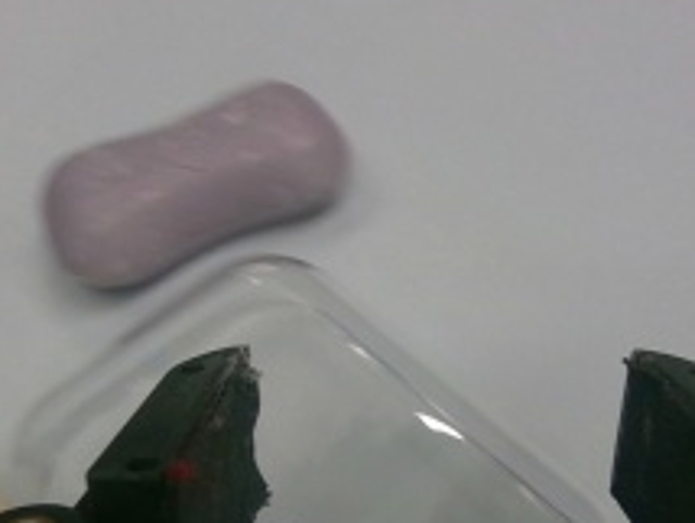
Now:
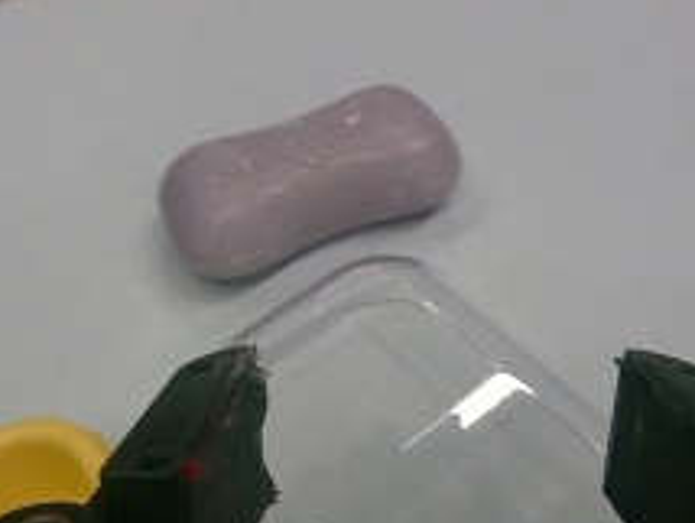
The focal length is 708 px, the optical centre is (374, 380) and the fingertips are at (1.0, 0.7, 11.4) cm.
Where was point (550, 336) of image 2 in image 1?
[447, 340]
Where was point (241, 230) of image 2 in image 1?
[121, 236]
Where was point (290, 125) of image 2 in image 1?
[170, 127]
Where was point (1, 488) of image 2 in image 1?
out of view
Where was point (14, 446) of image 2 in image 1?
out of view
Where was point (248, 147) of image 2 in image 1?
[126, 152]
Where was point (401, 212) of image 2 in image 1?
[287, 213]
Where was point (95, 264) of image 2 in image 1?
out of view
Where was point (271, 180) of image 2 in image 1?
[150, 184]
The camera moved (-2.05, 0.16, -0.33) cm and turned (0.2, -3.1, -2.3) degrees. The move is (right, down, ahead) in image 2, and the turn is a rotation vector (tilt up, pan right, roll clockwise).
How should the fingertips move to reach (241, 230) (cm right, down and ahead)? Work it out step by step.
Match in image 1: (121, 236)
Lens distortion: small
With the camera's turn undone = (121, 236) rotated by (-0.2, 3.1, 2.3) degrees = (169, 232)
Disparity in x = 169 - 241 = -72 px
Pixels from centre = 169 - 374 = -205 px
Depth = (focal length * move right - pixels from centre * move ahead) / disparity = (708 * (-2.05) - (-205) * (-0.33)) / (-72) = (-1451.4 - 67.65) / (-72) = -1519.05 / (-72) = 21.1 cm
Right of the camera = (x - centre x) * depth / focal length = (241 - 374) * 21.1 / 708 = -4.0 cm
Down from the camera = (y - centre y) * depth / focal length = (230 - 380) * 21.1 / 708 = -4.5 cm
From the fingertips = (right, down, depth) - fingertips = (-4.0, -4.5, 21.1) - (1.0, 0.7, 11.4) = (-5.0, -5.2, 9.7) cm
If I closed now, would that point be between the fingertips? no
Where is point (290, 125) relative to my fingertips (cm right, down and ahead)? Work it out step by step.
Match in image 1: (170, 127)
Lens distortion: small
With the camera's turn undone = (170, 127) rotated by (-0.2, 3.1, 2.3) degrees = (221, 126)
Disparity in x = 221 - 290 = -69 px
Pixels from centre = 221 - 374 = -153 px
Depth = (focal length * move right - pixels from centre * move ahead) / disparity = (708 * (-2.05) - (-153) * (-0.33)) / (-69) = (-1451.4 - 50.49) / (-69) = -1501.89 / (-69) = 21.8 cm
Right of the camera = (x - centre x) * depth / focal length = (290 - 374) * 21.8 / 708 = -2.6 cm
Down from the camera = (y - centre y) * depth / focal length = (125 - 380) * 21.8 / 708 = -7.9 cm
From the fingertips = (right, down, depth) - fingertips = (-2.6, -7.9, 21.8) - (1.0, 0.7, 11.4) = (-3.6, -8.6, 10.4) cm
If I closed now, would that point be between the fingertips? no
